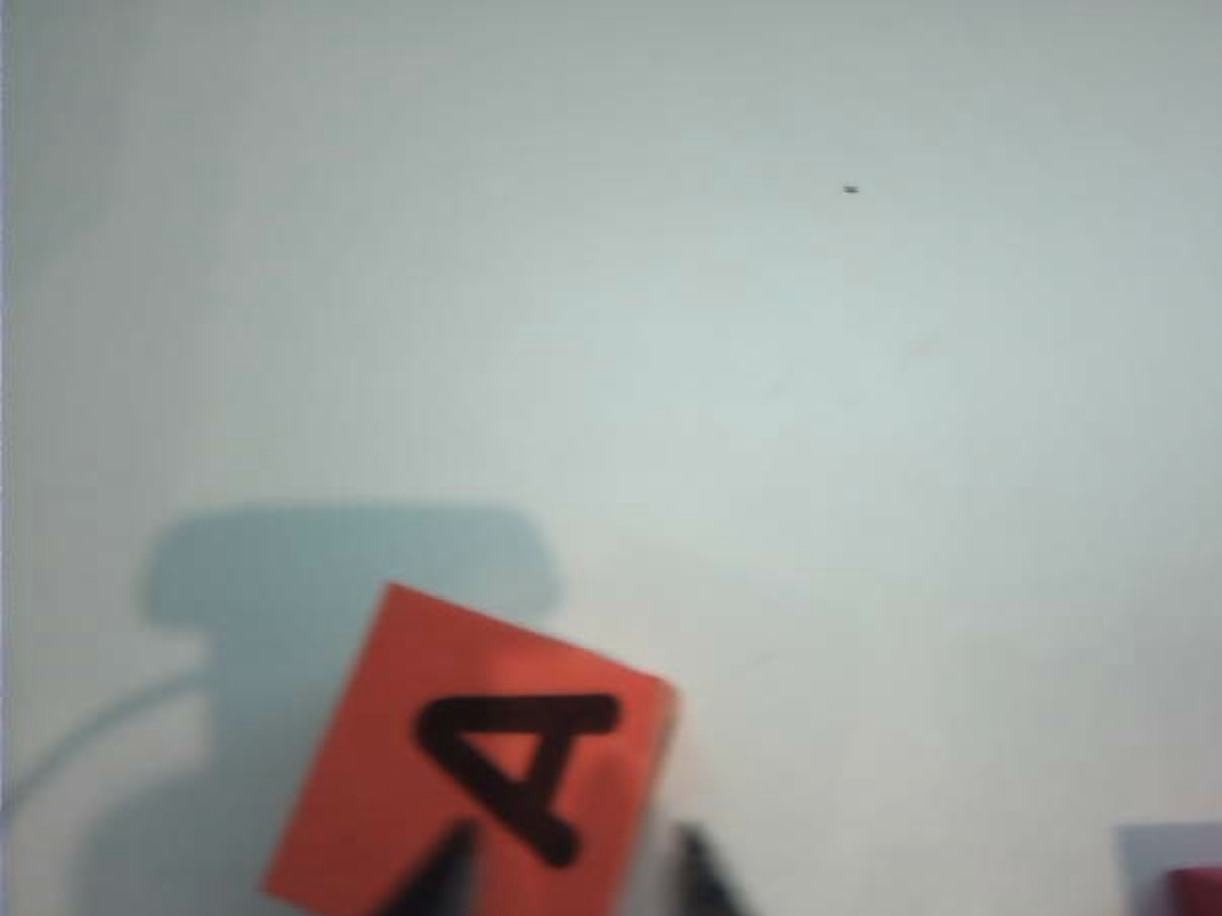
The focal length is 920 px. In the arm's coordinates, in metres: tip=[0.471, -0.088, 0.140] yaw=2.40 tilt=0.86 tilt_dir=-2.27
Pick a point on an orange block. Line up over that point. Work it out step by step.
Orange block: pixel (469, 791)
Where the gripper would land: (614, 850)
Error right in the image ≈ -0.022 m
Error up in the image ≈ 0.008 m
Image right, in the arm's axes = (cos(yaw), sin(yaw)) = (cos(2.40), sin(2.40)) = (-0.737, 0.675)
Image up, in the arm's axes = (-sin(yaw), cos(yaw)) = (-0.675, -0.737)
Move = error right * image right + error up * image up = -0.022 * (-0.737, 0.675) + 0.008 * (-0.675, -0.737) = (0.011, -0.021) m
Target = tip + move = (0.471, -0.088) + (0.011, -0.021) = (0.482, -0.109) m
Length of the move = sqrt(0.011^2 + (-0.021)^2) = 0.024 m
Lined up before moving (within 0.02 m)? 0.024 >= 0.02, so no
